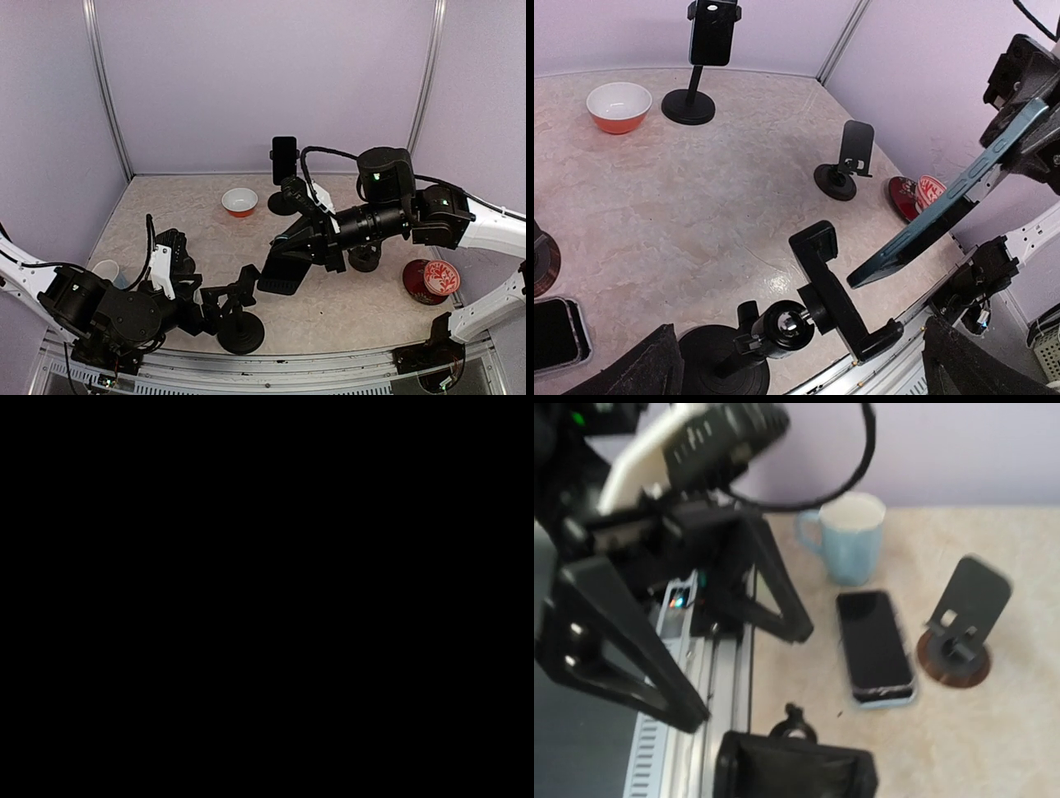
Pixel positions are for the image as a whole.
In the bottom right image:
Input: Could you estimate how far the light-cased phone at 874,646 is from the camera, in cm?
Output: 48.5 cm from the camera.
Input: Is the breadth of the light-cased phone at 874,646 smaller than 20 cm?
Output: yes
